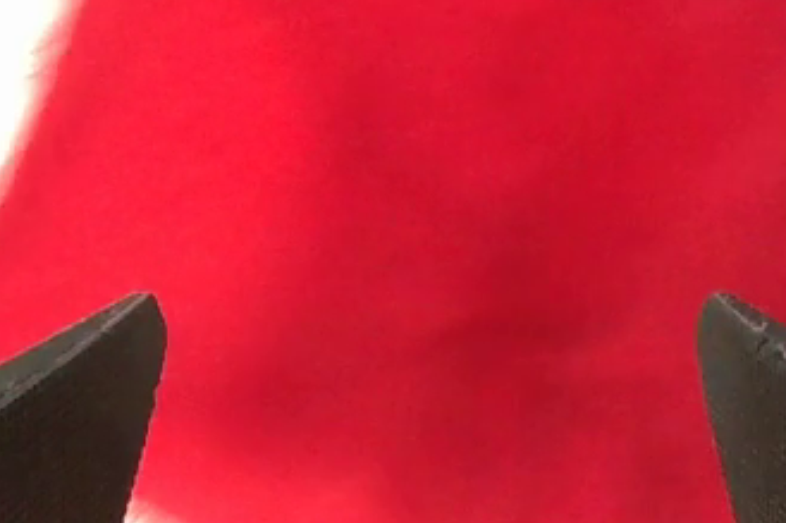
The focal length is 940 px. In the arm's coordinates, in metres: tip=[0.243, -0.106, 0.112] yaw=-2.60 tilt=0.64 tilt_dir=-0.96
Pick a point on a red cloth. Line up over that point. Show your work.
Red cloth: pixel (431, 122)
Going straight down, the gripper lands at: (452, 185)
Gap right in the image ≈ -0.005 m
Gap up in the image ≈ 0.017 m
Image right, in the arm's axes = (cos(yaw), sin(yaw)) = (cos(-2.60), sin(-2.60)) = (-0.857, -0.516)
Image up, in the arm's axes = (-sin(yaw), cos(yaw)) = (0.516, -0.857)
Move = gap right * image right + gap up * image up = -0.005 * (-0.857, -0.516) + 0.017 * (0.516, -0.857) = (0.013, -0.012) m
New position = tip + move = (0.243, -0.106) + (0.013, -0.012) = (0.256, -0.118) m
Distance to move = sqrt(0.013^2 + (-0.012)^2) = 0.018 m
Lined up before moving (within 0.02 m)? 0.018 < 0.02, so yes
